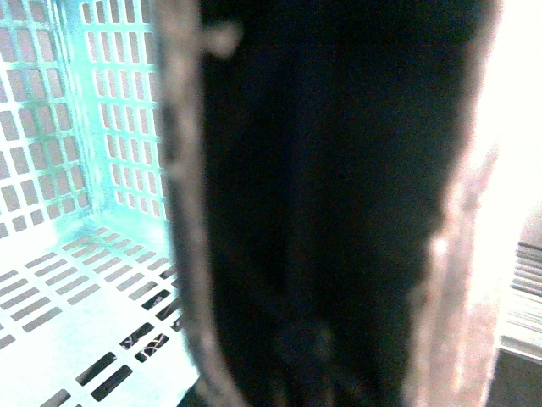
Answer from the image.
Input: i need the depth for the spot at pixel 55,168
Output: 28.5 cm
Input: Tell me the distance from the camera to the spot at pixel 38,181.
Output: 27.6 cm
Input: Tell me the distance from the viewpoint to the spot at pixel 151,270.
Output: 27.8 cm
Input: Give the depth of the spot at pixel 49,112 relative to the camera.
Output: 26.9 cm
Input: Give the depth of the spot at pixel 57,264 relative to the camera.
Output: 27.4 cm
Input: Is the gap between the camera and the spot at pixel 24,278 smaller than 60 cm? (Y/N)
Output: Y
